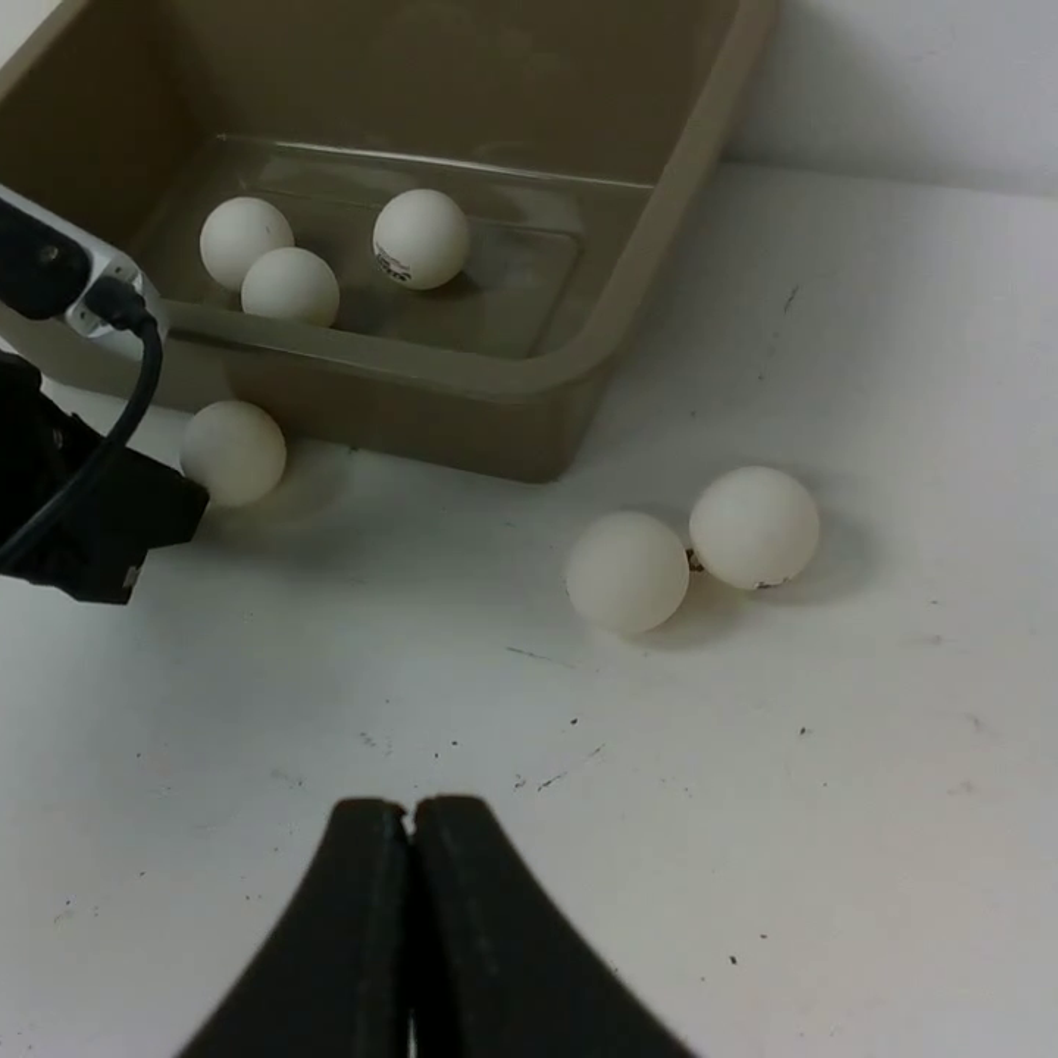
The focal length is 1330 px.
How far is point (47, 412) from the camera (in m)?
0.430
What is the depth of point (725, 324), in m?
0.524
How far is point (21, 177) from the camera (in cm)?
56.6
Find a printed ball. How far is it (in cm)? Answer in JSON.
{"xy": [419, 237], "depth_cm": 53.5}
